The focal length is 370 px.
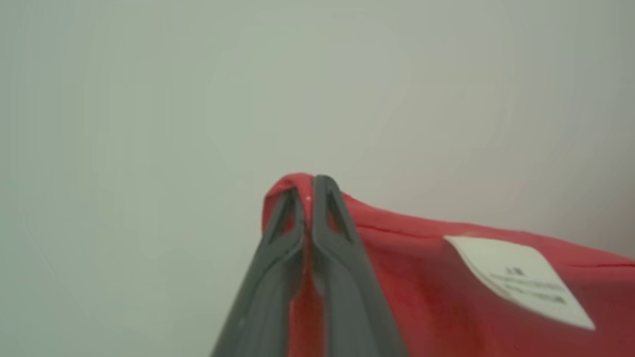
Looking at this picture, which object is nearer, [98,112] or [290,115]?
[98,112]

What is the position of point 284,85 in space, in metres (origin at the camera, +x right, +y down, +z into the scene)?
(-0.023, -0.062, 0.245)

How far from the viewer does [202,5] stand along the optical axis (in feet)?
0.76

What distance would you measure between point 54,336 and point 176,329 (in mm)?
72

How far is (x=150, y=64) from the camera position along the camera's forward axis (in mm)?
219

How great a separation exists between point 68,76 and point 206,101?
8.2 centimetres

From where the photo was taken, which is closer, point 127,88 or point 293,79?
point 127,88

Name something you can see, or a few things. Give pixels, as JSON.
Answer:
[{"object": "white care label", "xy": [521, 282]}]

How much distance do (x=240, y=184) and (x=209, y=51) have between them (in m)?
0.09

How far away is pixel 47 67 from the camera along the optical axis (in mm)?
211

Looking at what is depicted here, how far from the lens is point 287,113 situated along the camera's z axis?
247 millimetres

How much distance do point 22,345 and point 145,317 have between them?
0.234 ft

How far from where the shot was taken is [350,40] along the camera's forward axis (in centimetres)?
27.2

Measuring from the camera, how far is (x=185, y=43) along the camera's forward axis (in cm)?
22.5

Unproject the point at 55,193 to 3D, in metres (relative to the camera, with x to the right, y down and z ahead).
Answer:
(-0.154, 0.009, 0.205)

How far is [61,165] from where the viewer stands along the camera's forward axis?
206 mm

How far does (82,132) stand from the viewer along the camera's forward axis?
0.21 m
